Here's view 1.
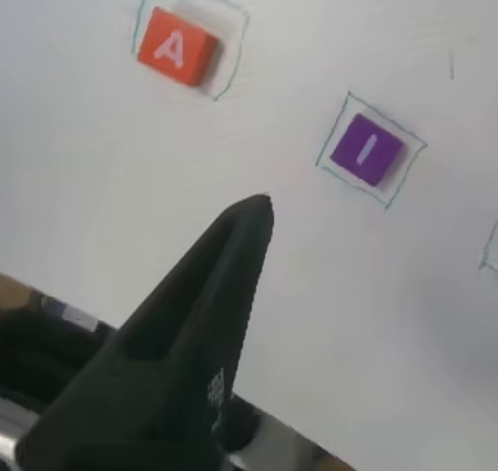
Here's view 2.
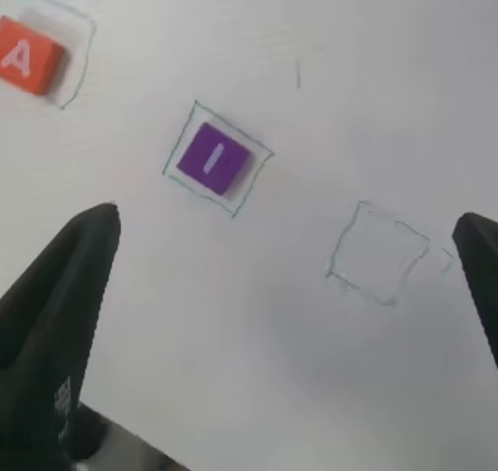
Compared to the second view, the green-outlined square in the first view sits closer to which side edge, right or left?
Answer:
right
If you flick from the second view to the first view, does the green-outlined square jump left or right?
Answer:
right
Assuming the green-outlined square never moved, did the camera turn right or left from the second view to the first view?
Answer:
left
